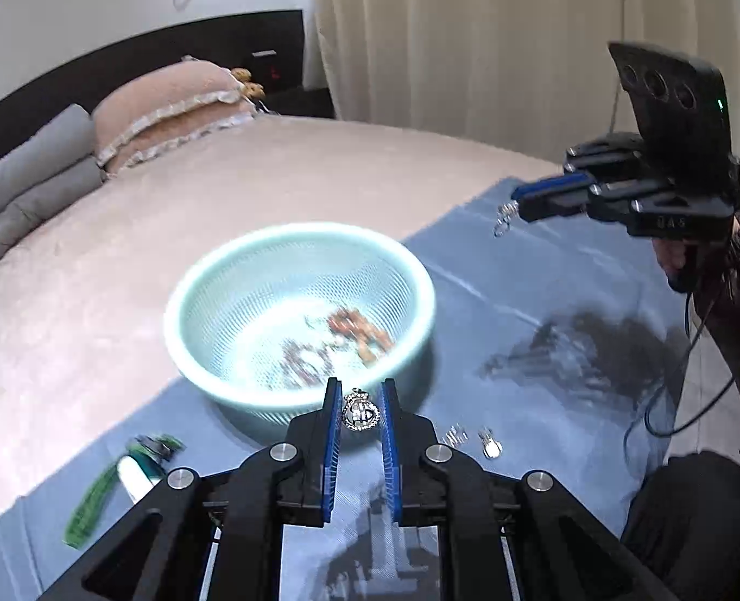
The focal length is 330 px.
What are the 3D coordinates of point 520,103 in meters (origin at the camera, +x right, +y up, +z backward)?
(0.552, 0.714, -0.964)

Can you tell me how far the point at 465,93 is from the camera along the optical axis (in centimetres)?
108.8

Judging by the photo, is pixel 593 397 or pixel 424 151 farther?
pixel 424 151

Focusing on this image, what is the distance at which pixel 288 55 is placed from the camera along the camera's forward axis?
147.3 cm

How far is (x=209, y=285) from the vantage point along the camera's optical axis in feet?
0.873

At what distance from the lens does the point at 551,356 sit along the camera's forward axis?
11.15 inches

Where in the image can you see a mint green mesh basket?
[180,327]

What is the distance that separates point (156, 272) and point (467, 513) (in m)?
0.474

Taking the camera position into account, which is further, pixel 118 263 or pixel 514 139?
pixel 514 139

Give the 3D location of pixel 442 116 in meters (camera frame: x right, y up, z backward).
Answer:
(0.311, 0.772, -1.222)

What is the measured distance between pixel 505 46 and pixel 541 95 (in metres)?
0.225

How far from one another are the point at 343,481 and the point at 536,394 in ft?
0.577

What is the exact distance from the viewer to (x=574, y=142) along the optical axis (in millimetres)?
926

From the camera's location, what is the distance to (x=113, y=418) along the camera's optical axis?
0.752ft

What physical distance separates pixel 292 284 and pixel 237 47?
1.703 meters

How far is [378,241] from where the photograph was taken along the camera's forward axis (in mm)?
298

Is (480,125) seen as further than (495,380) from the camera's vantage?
Yes

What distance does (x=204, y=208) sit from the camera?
533 mm

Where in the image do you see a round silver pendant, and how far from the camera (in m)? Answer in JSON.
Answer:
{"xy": [360, 414], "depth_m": 0.120}

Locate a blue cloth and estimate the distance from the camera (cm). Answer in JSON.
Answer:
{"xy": [549, 300], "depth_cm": 33.7}
